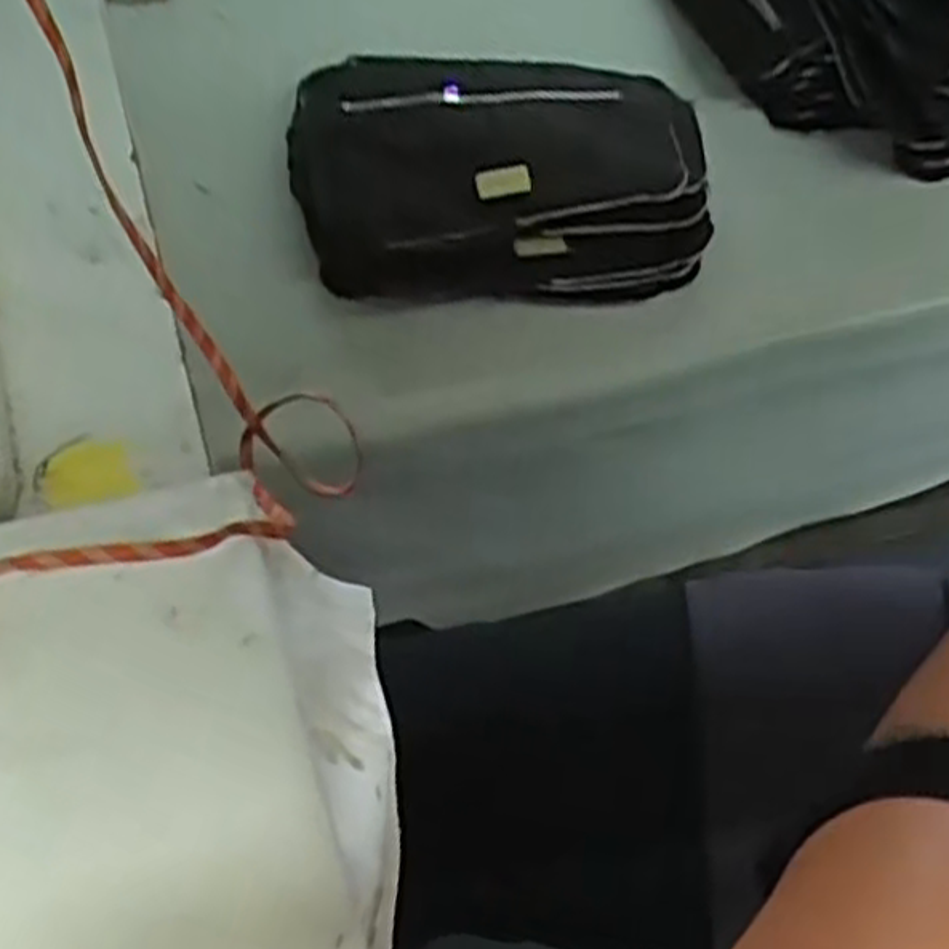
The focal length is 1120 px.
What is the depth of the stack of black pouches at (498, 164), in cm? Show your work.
Edges: (288, 177), (708, 183)
True span ≈ 22.9 cm
Apparent span = √((708 − 288)² + (183 − 177)²) = 420 px
Distance from the camera = focal length × true span ÷ apparent span = 1120 × 22.9 ÷ 420 = 61.1 cm
